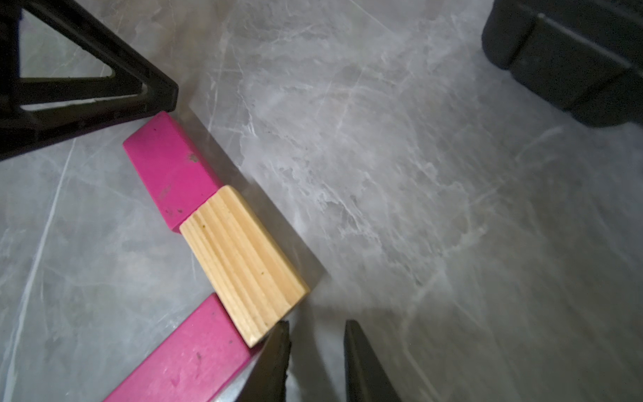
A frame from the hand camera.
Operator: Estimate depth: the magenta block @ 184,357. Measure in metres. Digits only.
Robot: 0.092
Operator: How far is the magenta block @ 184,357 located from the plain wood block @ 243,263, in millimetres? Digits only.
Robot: 39
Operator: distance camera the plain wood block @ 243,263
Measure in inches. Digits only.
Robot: 3.9
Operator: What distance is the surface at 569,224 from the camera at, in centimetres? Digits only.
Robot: 10.2
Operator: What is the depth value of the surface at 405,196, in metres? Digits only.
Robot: 0.113
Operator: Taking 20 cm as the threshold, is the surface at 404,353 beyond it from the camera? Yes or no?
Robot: no
